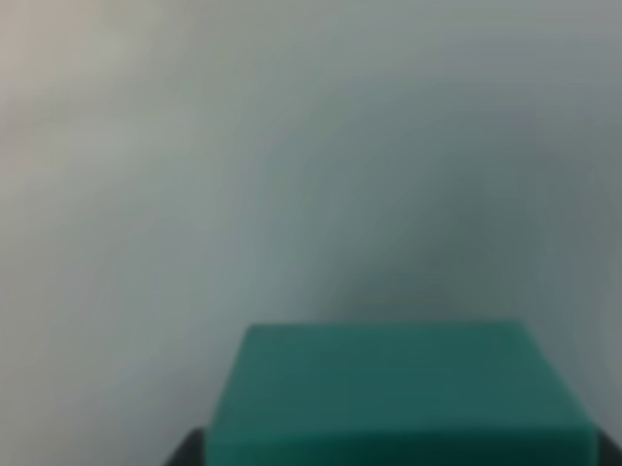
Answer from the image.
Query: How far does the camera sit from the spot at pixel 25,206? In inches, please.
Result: 7.5
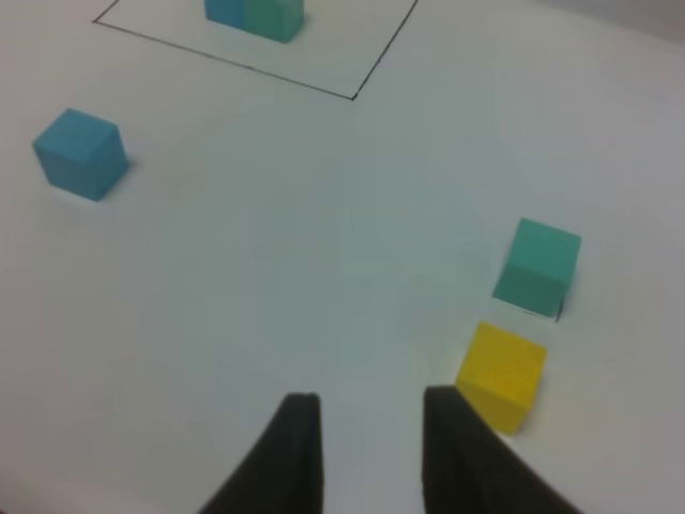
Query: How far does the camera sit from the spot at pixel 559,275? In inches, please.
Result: 15.9
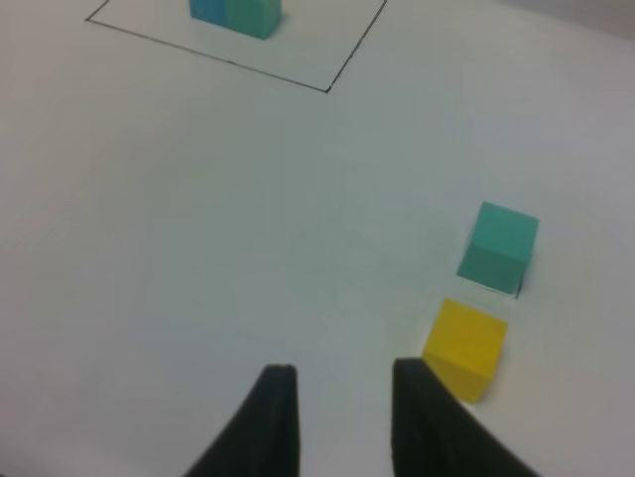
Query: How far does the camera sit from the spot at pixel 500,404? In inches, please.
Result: 14.9
